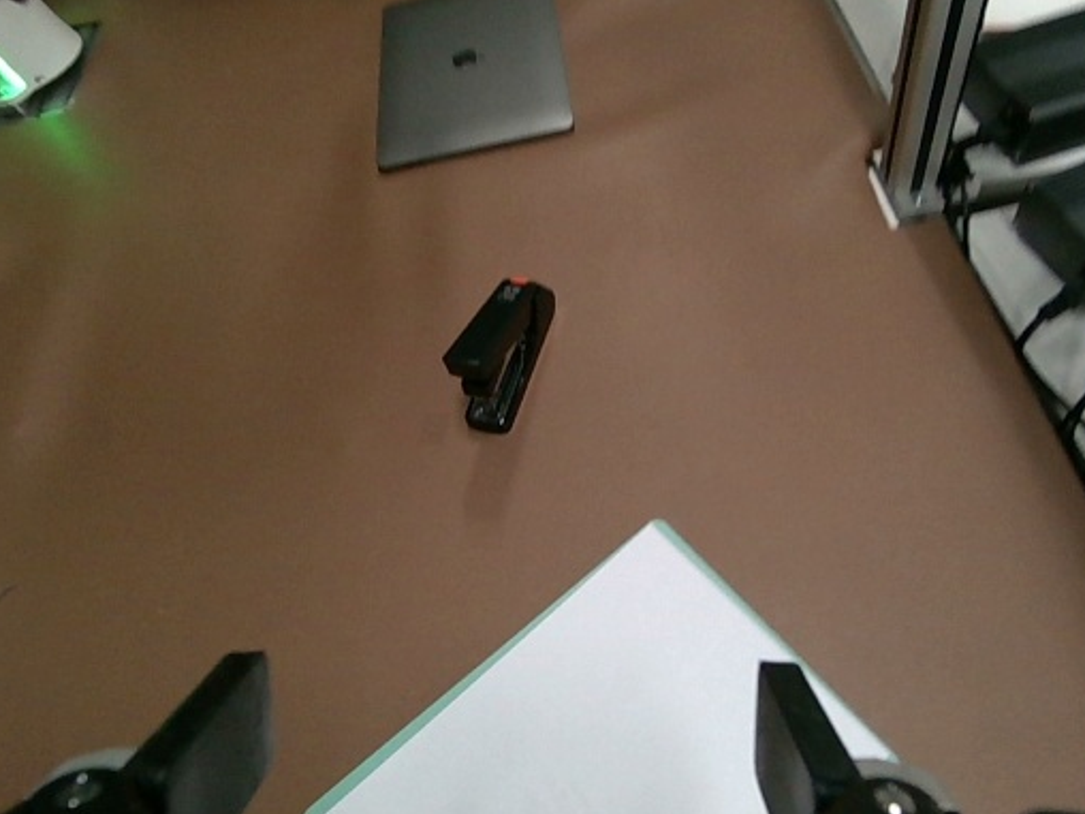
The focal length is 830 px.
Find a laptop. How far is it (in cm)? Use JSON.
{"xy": [473, 65], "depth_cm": 93.7}
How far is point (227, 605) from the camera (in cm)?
62.2
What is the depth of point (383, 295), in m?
0.77
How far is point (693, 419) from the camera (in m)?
0.65
